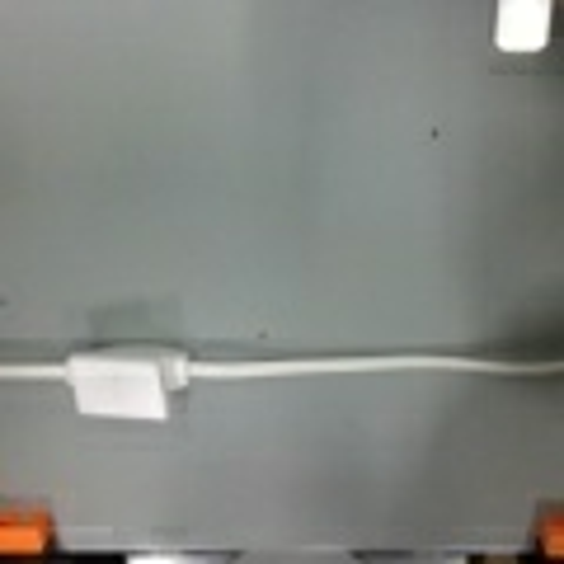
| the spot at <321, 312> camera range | 34 cm. |
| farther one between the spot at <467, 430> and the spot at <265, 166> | The spot at <467, 430>. |
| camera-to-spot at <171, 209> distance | 32 cm. |
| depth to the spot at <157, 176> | 31 cm. |
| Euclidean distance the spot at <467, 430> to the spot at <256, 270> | 14 cm. |
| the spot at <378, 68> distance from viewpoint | 30 cm. |
